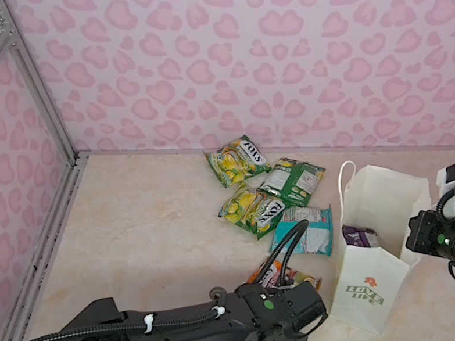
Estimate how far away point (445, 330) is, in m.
0.907
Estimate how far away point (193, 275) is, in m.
0.989
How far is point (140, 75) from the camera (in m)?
1.077
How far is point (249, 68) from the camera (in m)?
1.069
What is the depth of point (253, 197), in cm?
107.7
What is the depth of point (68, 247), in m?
1.030
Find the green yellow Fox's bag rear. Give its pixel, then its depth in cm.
(251, 210), 105.3 cm
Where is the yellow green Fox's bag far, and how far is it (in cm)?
(238, 160), 116.8 cm
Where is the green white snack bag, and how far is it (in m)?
(297, 183), 1.120 m
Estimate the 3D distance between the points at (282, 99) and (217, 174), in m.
0.260
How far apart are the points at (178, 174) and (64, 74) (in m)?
0.372
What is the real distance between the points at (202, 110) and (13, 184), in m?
0.488
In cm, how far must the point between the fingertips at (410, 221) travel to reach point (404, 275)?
10.4
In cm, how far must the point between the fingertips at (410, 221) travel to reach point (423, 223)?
10.9
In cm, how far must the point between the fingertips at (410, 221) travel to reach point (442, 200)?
13.8
